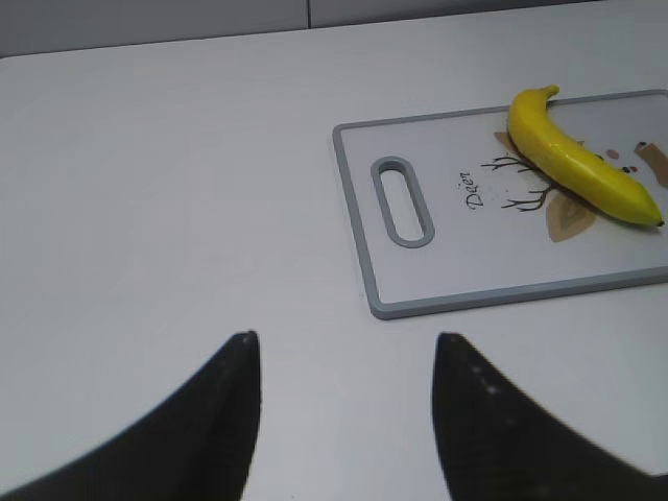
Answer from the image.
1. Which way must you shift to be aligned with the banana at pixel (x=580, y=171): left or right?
Should be right.
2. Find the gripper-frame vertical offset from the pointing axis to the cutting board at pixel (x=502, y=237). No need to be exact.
You'd move 0.08 m down.
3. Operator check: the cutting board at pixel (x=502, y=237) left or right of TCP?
right
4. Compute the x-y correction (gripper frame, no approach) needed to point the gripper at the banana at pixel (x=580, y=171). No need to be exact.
Move the gripper 0.20 m right and 0.03 m down.
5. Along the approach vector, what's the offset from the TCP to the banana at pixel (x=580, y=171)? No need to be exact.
About 0.32 m.
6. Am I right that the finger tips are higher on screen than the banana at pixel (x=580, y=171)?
No.
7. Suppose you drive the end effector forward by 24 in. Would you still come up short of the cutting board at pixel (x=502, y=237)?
No.
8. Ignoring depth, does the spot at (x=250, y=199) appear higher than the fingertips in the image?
Yes.
